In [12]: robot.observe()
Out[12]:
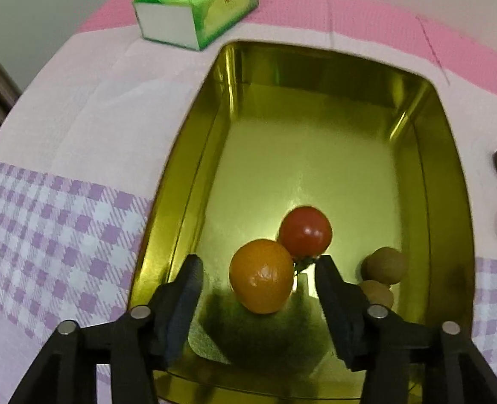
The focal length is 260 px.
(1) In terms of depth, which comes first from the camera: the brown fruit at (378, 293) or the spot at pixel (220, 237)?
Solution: brown fruit at (378, 293)
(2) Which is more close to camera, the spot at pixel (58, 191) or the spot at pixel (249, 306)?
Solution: spot at pixel (249, 306)
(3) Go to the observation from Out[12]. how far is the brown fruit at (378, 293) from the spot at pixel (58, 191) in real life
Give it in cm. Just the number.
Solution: 25
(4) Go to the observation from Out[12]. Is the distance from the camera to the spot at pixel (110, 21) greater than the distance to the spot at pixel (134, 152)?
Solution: yes
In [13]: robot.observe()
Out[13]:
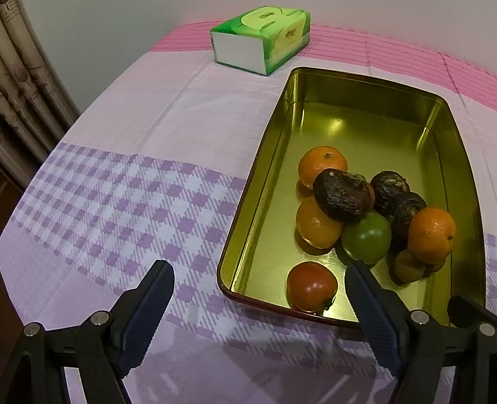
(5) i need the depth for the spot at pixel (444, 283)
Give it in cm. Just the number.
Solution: 16
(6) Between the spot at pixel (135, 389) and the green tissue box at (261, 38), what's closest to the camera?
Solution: spot at pixel (135, 389)
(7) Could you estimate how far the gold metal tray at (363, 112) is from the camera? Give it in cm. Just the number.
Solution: 27
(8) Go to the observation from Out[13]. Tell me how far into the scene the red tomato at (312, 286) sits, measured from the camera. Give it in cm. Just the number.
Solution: 15
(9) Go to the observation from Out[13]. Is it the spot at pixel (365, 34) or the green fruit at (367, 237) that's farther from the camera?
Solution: spot at pixel (365, 34)
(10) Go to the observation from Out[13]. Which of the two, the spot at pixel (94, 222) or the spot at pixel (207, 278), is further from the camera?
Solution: spot at pixel (94, 222)
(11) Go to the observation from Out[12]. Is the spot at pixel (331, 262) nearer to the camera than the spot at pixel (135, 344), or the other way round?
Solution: spot at pixel (135, 344)
